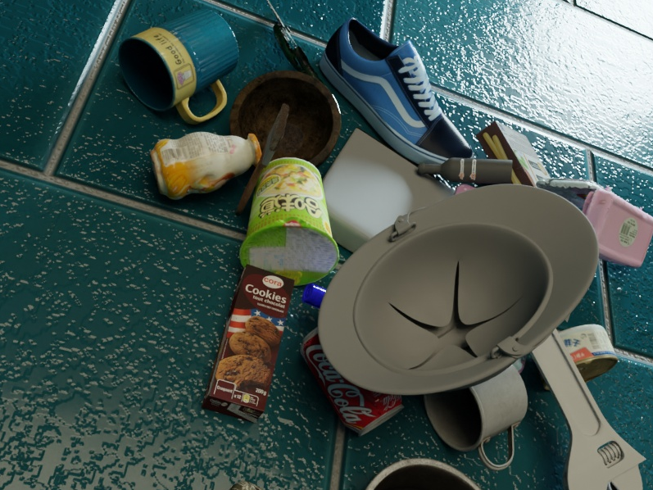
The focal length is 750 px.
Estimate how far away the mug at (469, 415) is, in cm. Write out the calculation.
Endpoints: (505, 369), (505, 468)
Real span ≈ 9.9 cm
Span in pixels = 468 - 369 = 99 px
Depth = focal length × real span / span in pixels = 750 × 9.9 / 99 = 75.0 cm
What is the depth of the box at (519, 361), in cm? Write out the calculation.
Endpoints: (465, 183), (515, 364)
Real span ≈ 21.3 cm
Span in pixels = √((515 - 465)² + (364 - 183)²) = 188 px
Depth = focal length × real span / span in pixels = 750 × 21.3 / 188 = 85.0 cm
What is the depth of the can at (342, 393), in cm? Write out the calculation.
Endpoints: (303, 339), (397, 413)
Real span ≈ 11.5 cm
Span in pixels = √((397 - 303)² + (413 - 339)²) = 120 px
Depth = focal length × real span / span in pixels = 750 × 11.5 / 120 = 71.9 cm
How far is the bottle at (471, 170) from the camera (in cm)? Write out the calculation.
Endpoints: (417, 169), (512, 173)
Real span ≈ 11.6 cm
Span in pixels = √((512 - 417)² + (173 - 169)²) = 95 px
Depth = focal length × real span / span in pixels = 750 × 11.6 / 95 = 91.6 cm
